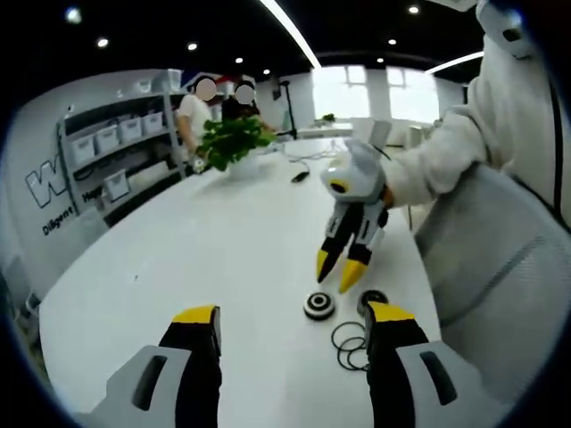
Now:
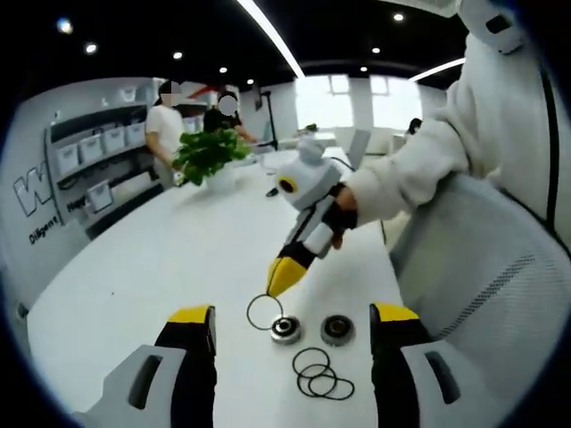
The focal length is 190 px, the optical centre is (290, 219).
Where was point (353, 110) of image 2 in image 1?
[370, 101]
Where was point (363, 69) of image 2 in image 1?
[379, 60]
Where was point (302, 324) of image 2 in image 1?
[337, 299]
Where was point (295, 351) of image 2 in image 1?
[333, 325]
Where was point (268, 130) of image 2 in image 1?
[287, 120]
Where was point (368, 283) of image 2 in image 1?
[397, 264]
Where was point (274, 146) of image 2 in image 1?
[293, 135]
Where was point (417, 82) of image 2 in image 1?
[433, 74]
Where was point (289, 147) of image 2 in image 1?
[308, 136]
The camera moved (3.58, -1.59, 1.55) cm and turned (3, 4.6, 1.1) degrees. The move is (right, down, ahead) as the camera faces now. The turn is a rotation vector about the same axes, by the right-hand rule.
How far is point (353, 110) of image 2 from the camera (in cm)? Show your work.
In image 1: (370, 101)
Lens distortion: too large to triangulate
Depth ≈ 411.1 cm
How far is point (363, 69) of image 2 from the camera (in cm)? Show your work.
In image 1: (379, 60)
Lens distortion: too large to triangulate
Depth ≈ 347.2 cm
